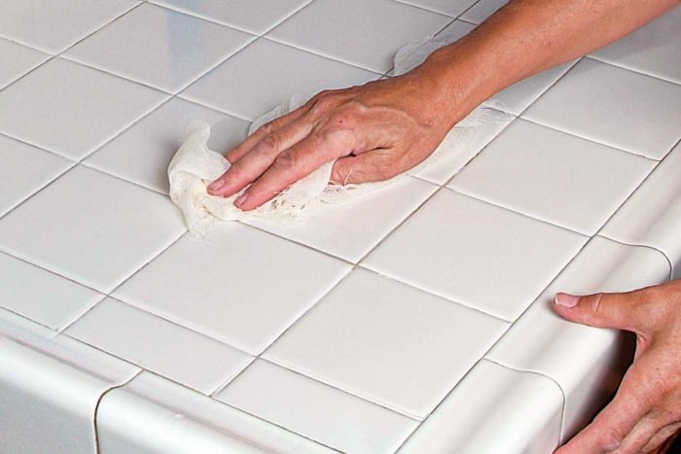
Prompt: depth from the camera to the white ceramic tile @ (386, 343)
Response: 1.16 m

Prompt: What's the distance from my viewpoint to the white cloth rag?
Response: 1.26 m

